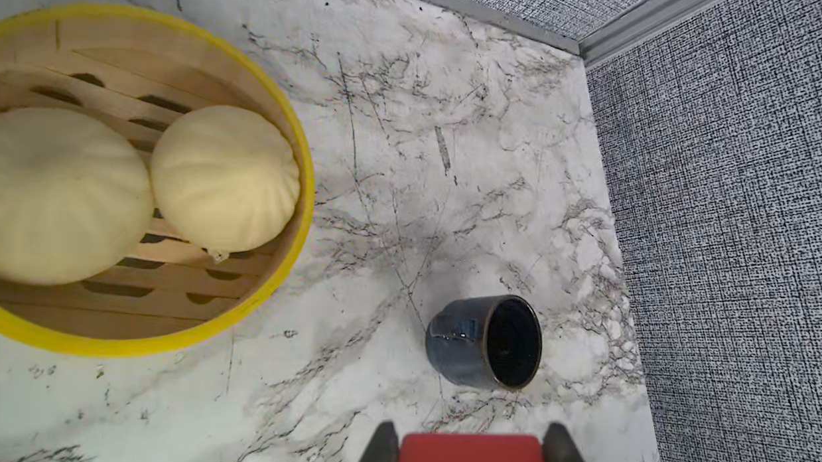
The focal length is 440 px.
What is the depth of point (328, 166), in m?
0.347
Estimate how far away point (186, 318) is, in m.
0.241
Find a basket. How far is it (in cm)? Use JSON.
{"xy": [128, 66], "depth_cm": 25.0}
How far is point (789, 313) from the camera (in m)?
0.527
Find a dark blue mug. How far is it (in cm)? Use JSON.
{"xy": [481, 340], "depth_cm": 31.0}
